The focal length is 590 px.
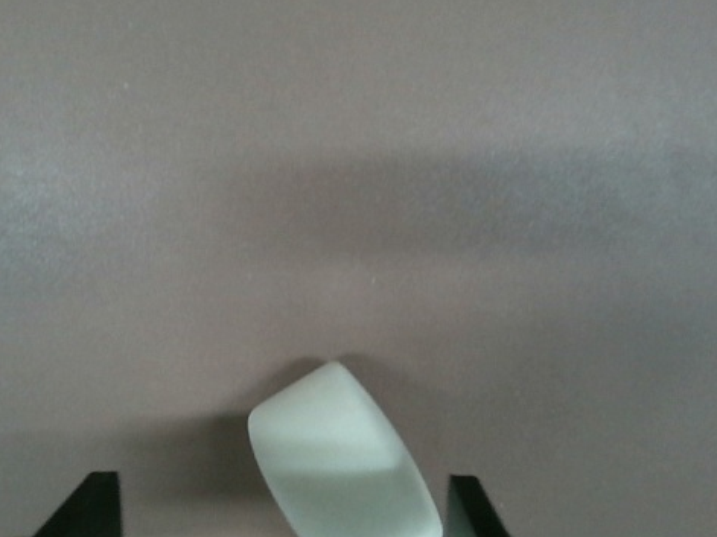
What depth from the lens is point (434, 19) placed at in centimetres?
17.6

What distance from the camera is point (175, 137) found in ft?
0.554

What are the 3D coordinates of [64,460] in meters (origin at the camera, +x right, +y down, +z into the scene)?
(-0.090, 0.059, 0.173)

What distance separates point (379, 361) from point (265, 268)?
46 millimetres

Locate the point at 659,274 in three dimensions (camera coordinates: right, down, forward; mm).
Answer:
(96, 2, 195)

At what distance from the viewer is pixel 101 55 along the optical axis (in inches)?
6.44

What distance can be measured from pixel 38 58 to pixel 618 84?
0.171 m

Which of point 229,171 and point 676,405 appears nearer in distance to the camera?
point 229,171

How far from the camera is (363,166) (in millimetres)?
178

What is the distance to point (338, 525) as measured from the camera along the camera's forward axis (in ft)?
0.488

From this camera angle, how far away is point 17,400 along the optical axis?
0.556ft

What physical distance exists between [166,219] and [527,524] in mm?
153

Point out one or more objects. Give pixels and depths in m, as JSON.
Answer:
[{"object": "bun", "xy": [341, 478], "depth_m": 0.150}]

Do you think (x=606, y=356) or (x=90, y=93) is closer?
(x=90, y=93)

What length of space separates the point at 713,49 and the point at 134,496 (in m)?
0.226

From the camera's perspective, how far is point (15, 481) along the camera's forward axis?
172 millimetres

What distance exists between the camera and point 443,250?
0.184 meters
